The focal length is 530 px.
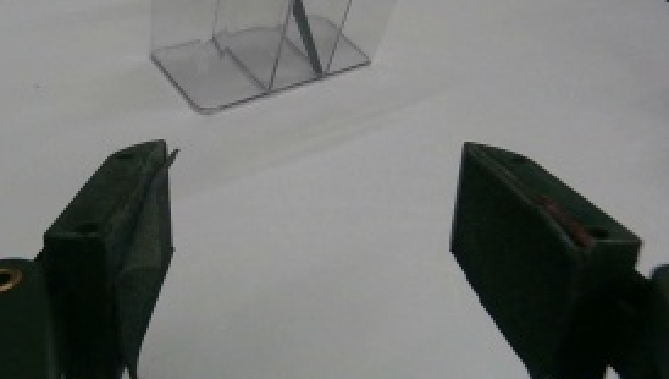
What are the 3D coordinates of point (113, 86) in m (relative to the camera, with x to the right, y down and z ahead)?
(-0.112, -0.052, 0.253)

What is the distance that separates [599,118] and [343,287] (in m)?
0.236

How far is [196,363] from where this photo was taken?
0.173 meters

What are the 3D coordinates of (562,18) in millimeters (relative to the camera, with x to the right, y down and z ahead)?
(187, -142, 459)

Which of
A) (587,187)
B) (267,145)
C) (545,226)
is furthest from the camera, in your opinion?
(587,187)

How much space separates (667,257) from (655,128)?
0.397ft

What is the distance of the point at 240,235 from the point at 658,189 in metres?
0.245

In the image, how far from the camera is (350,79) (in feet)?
1.030

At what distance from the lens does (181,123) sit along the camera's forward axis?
250 millimetres

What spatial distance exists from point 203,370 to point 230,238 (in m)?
0.056

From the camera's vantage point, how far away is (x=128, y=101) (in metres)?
0.250

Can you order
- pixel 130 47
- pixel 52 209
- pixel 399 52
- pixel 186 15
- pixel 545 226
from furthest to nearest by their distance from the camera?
pixel 399 52 > pixel 130 47 > pixel 186 15 > pixel 52 209 > pixel 545 226

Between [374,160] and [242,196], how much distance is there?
75 millimetres

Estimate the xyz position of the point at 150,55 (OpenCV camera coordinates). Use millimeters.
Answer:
(-101, -73, 276)

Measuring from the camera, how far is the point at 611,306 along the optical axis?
76 millimetres

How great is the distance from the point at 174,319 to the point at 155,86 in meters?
0.133

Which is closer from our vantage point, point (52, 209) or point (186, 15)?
point (52, 209)

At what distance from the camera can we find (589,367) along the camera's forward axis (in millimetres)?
79

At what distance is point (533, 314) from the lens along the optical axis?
0.082 metres

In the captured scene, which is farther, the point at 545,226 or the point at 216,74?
the point at 216,74

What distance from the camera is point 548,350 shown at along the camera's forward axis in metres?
0.079

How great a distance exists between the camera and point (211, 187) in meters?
0.228

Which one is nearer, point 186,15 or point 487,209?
point 487,209
